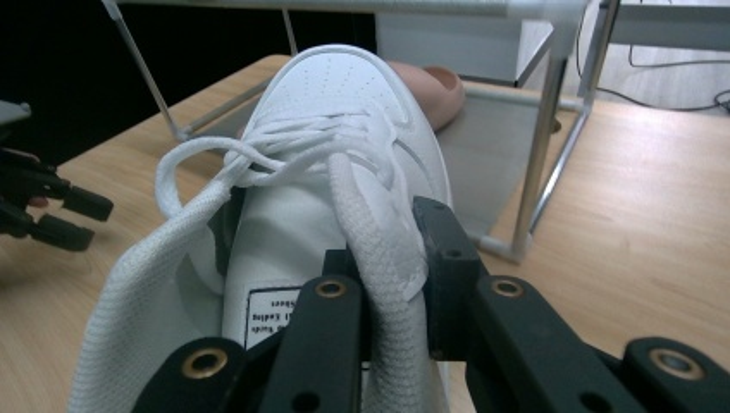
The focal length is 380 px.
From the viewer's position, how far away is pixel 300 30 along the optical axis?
1513 mm

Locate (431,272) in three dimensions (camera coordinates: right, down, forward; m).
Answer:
(0.014, 0.014, 0.080)

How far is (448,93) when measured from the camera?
17.83 inches

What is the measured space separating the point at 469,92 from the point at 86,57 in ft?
3.711

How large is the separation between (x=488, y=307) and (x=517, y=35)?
1834mm

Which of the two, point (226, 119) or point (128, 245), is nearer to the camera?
point (128, 245)

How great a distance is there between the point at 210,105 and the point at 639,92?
72.41 inches

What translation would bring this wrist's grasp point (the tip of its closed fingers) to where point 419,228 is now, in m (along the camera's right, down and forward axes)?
(0.005, -0.001, -0.017)

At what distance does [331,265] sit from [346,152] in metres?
0.035

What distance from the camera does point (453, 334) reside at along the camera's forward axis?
0.077 meters

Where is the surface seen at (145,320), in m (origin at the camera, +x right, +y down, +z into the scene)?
(-0.046, 0.024, 0.079)

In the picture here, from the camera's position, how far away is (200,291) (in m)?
0.106

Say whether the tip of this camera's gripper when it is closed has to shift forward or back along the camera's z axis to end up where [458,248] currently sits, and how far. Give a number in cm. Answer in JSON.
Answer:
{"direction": "back", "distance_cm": 3.2}

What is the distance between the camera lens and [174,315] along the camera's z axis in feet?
0.294

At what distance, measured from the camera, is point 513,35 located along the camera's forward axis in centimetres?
161.7

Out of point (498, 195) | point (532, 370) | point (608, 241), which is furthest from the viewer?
point (498, 195)

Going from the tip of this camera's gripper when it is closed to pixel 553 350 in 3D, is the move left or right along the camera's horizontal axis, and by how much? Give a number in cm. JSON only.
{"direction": "right", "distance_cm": 1.9}

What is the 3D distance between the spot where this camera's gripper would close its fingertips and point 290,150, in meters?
0.042

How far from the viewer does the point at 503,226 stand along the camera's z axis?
330mm

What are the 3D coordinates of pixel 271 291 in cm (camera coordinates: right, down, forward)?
(-2.5, 2.3, 10.0)

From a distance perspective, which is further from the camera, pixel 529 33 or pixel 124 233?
pixel 529 33

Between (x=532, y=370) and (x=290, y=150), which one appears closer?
(x=532, y=370)

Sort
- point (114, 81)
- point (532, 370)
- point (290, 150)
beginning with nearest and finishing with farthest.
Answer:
point (532, 370), point (290, 150), point (114, 81)

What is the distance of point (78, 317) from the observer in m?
0.320

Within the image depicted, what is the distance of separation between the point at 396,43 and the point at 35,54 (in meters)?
1.472

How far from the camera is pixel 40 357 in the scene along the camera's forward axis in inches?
11.60

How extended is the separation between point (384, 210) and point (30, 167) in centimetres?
41.0
